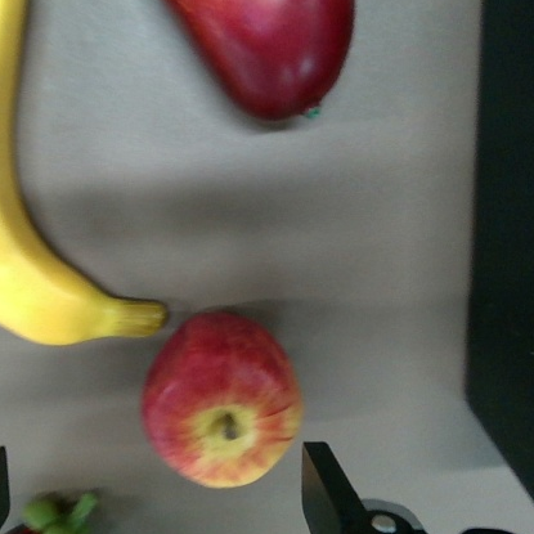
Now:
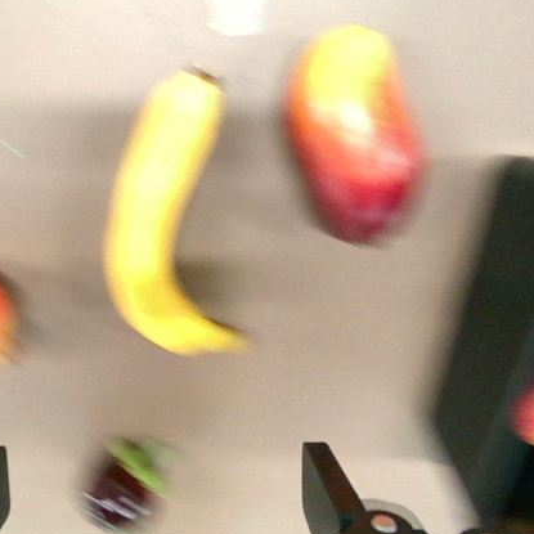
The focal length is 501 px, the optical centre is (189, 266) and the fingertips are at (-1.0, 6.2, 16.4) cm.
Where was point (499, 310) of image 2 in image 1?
[531, 185]
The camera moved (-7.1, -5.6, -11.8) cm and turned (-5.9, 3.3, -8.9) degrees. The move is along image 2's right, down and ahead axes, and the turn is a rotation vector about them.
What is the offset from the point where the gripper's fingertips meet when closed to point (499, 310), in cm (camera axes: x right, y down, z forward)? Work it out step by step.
Same point in image 1: (531, 185)
Lens distortion: small
With the camera's turn undone = (531, 185) rotated by (5.9, -3.3, 8.9) degrees = (507, 186)
Parallax in y = 186 - 310 = -124 px
Pixels from centre = 186 - 266 = -80 px
Depth = (focal length * move down - pixels from centre * move ahead) / parallax = (501 * (-5.6) - (-80) * (-11.8)) / (-124) = (-2805.6 - 944) / (-124) = -3749.6 / (-124) = 30.2 cm
Right of the camera: about 19.0 cm
Down from the camera: about 2.7 cm
Offset = (right, down, depth) - fingertips = (19.0, 2.7, 30.2) - (-1.0, 6.2, 16.4) = (20.0, -3.5, 13.8) cm
Is that point where the fingertips would close? no
